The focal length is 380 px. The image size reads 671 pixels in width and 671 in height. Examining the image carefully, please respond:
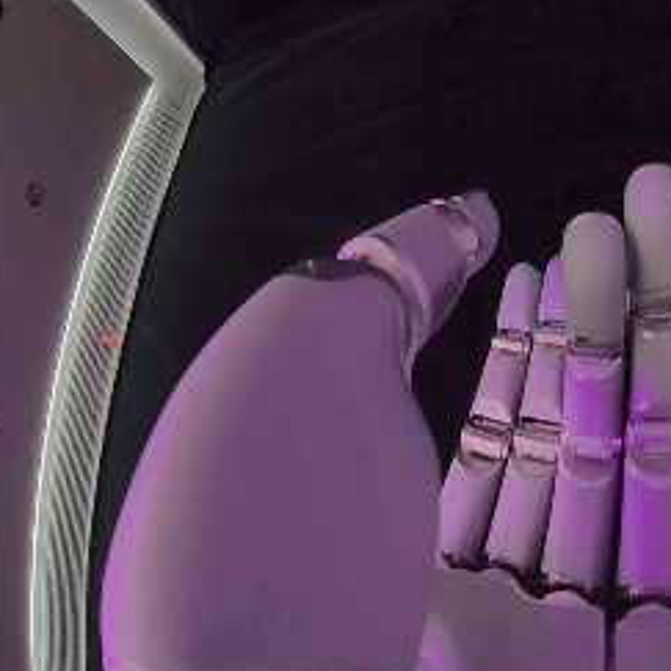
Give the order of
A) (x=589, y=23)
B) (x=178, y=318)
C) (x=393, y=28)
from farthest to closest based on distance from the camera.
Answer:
(x=178, y=318) → (x=393, y=28) → (x=589, y=23)

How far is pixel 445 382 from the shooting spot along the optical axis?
60.8 cm

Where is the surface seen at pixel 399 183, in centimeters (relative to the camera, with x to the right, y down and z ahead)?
(13.0, -26.1, 77.0)

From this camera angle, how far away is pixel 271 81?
1209 mm

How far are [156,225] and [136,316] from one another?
12.48 inches

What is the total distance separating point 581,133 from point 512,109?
5.95 inches

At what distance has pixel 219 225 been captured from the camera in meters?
1.16

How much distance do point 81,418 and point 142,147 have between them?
94.4cm

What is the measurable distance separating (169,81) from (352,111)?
48.99 inches

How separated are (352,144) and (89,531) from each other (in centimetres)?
144.7

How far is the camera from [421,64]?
817 mm

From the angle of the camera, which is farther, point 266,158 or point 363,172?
point 266,158

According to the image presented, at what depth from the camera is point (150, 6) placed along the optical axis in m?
1.54

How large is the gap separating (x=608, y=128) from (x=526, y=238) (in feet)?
0.79

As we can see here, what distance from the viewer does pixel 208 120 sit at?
1.44 meters

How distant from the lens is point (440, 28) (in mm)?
812

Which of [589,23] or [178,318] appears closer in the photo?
[589,23]

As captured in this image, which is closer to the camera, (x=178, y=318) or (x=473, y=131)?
(x=473, y=131)

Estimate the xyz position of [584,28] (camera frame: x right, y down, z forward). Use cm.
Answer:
(50.1, -53.9, 57.8)

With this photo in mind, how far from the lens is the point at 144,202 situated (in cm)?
150.8

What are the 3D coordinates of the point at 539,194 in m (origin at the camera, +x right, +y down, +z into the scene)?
(0.353, -0.204, 0.577)

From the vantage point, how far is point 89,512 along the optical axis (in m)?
1.26

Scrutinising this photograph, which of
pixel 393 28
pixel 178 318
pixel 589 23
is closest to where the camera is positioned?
pixel 589 23
